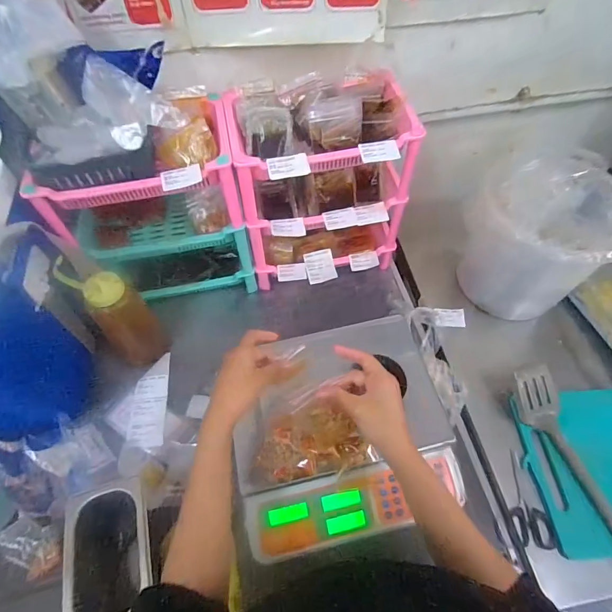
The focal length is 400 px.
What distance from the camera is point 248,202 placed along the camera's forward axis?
26.19 inches

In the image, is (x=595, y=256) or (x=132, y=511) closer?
(x=132, y=511)

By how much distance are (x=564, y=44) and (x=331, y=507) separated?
0.92m

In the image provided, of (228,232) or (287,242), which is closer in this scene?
(228,232)

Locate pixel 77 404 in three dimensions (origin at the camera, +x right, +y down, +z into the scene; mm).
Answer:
(-392, 169, 681)

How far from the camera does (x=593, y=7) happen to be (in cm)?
70.1

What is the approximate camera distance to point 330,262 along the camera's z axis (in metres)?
0.83

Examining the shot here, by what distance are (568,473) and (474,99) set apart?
0.72 metres

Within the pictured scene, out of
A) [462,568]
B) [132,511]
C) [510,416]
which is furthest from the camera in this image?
[510,416]

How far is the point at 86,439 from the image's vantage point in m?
0.67

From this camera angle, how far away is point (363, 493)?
0.57 metres

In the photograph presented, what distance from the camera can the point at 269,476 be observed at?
0.56 metres

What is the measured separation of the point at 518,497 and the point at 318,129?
2.074 feet

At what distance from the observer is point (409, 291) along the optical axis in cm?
86.9

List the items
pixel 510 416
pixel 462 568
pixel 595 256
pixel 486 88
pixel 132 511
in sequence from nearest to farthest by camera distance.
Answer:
pixel 462 568 < pixel 132 511 < pixel 595 256 < pixel 510 416 < pixel 486 88

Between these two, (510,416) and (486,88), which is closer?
(510,416)

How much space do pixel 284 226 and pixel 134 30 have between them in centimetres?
35.9

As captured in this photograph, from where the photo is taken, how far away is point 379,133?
65.0 cm

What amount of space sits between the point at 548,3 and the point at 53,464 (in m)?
1.10

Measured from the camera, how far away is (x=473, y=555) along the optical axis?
398 millimetres

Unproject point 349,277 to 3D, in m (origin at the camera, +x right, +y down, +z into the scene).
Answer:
(0.095, -0.064, 0.881)

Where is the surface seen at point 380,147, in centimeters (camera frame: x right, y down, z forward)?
(11.5, -24.3, 61.2)

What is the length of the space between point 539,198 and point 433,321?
277 millimetres
